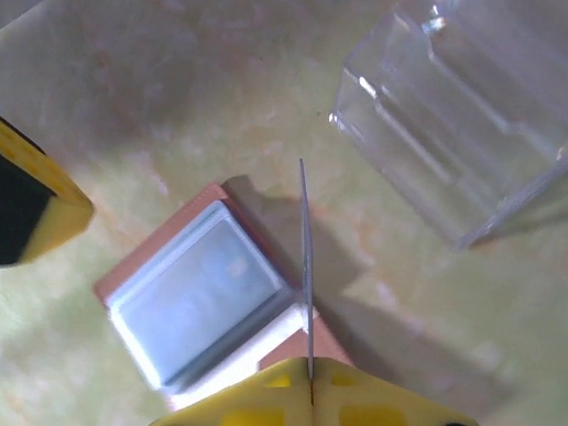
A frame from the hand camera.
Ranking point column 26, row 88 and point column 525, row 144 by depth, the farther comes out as point column 26, row 88.
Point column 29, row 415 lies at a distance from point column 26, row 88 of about 22 cm.
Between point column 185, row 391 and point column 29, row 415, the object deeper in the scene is point column 29, row 415.
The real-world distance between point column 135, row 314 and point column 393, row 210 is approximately 16 cm.
